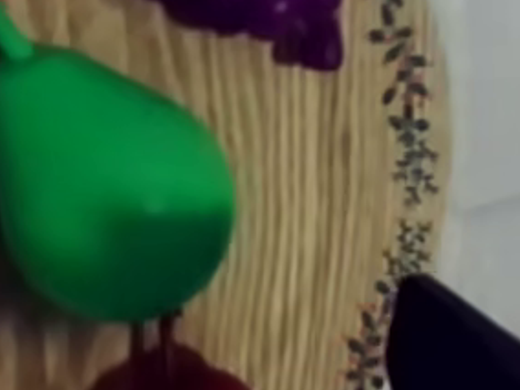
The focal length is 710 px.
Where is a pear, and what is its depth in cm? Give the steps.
Location: (112, 178)
Edge pixels: (23, 276), (130, 80)
Size in the image = √((130 − 23)² + (276 − 80)²) = 223 px
Physical size ≈ 6.0 cm
Depth = focal length × physical size / size in the image = 710 × 6.0 / 223 = 19.1 cm
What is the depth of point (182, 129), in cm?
18.4
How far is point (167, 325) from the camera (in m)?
0.245
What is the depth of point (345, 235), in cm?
27.0
